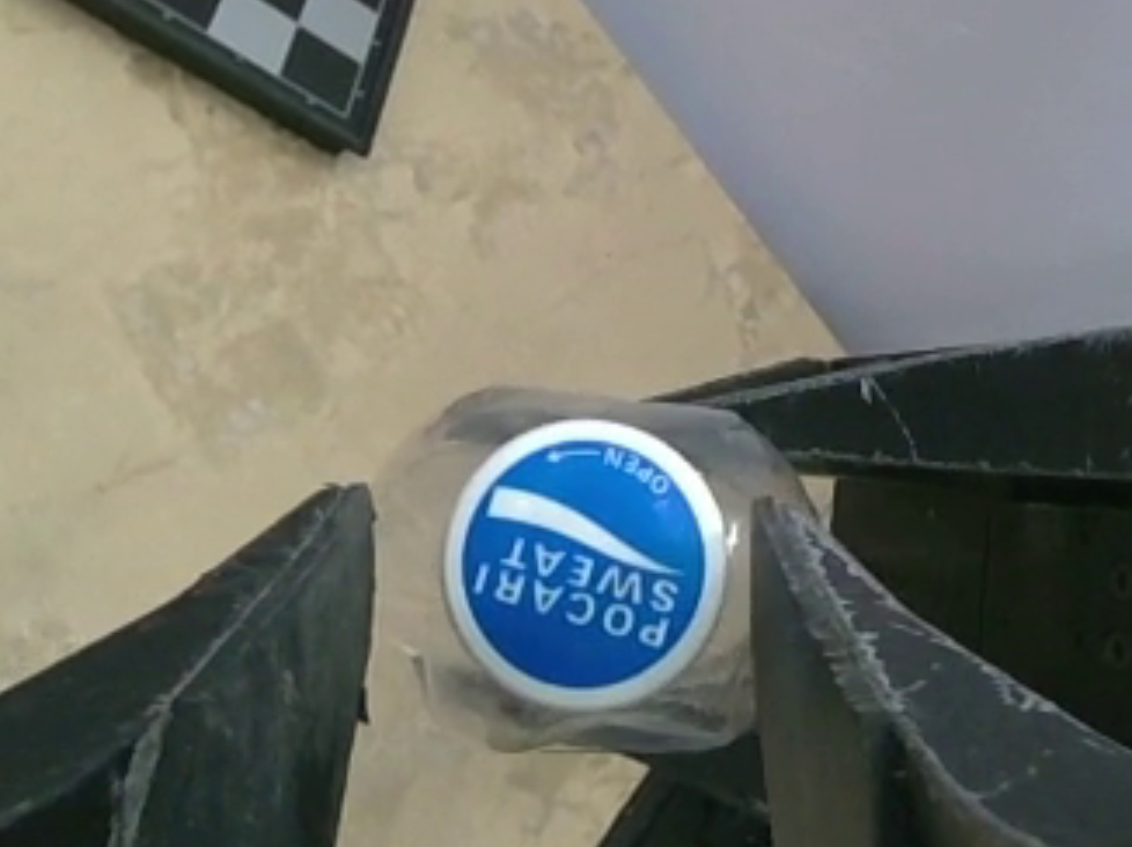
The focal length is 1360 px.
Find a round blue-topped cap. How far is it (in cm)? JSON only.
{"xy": [585, 560], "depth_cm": 13.5}
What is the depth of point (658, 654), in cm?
13.4
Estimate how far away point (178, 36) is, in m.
0.57
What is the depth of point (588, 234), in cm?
72.5
